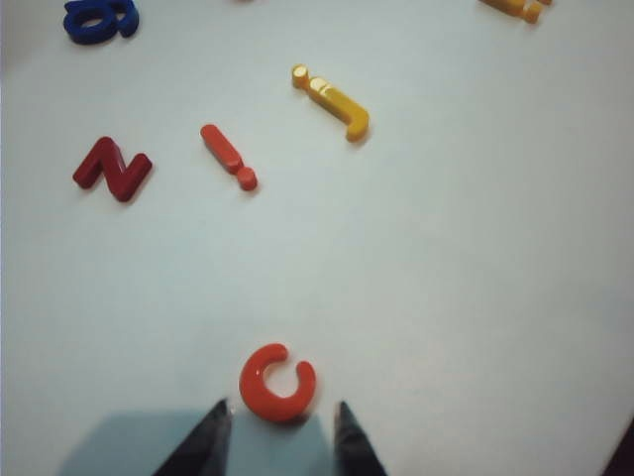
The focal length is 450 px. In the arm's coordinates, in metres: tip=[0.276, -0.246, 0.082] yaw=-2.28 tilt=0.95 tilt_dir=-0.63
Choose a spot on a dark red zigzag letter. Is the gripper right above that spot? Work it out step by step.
Dark red zigzag letter: pixel (104, 158)
Where the gripper would land: (310, 431)
Error right in the image ≈ -0.081 m
Error up in the image ≈ 0.094 m
Image right, in the arm's axes = (cos(yaw), sin(yaw)) = (cos(-2.28), sin(-2.28)) = (-0.651, -0.759)
Image up, in the arm's axes = (-sin(yaw), cos(yaw)) = (0.759, -0.651)
Move = error right × image right + error up × image up = -0.081 × (-0.651, -0.759) + 0.094 × (0.759, -0.651) = (0.124, 0.000) m
Goal = tip + move = (0.276, -0.246) + (0.124, 0.000) = (0.400, -0.246) m
Distance to move = √(0.124² + 0.000²) = 0.124 m
Lined up (within 0.02 m)? 0.124 ≥ 0.02, so no
